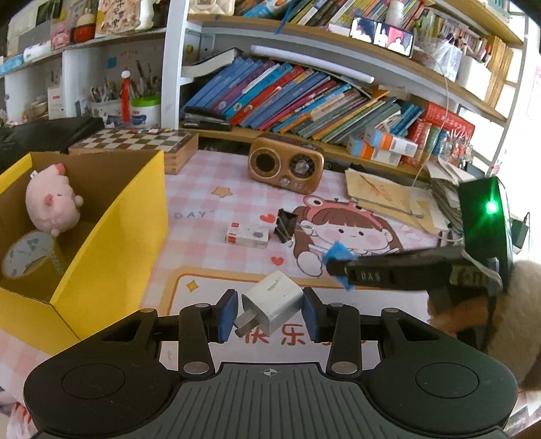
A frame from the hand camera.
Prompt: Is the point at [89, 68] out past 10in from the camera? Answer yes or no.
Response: yes

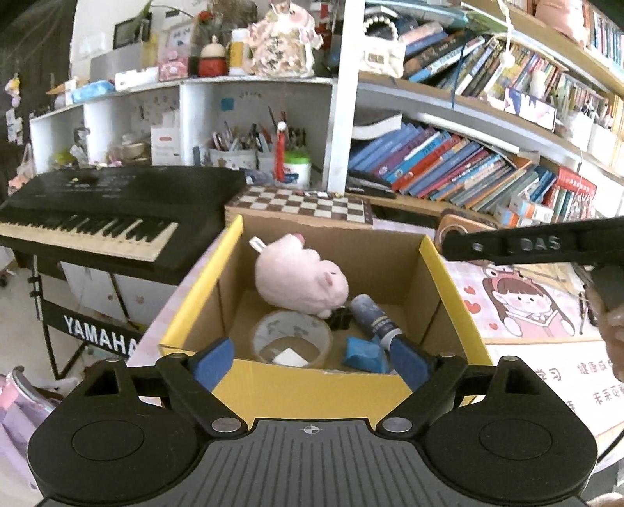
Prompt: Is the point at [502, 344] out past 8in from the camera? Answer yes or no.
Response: yes

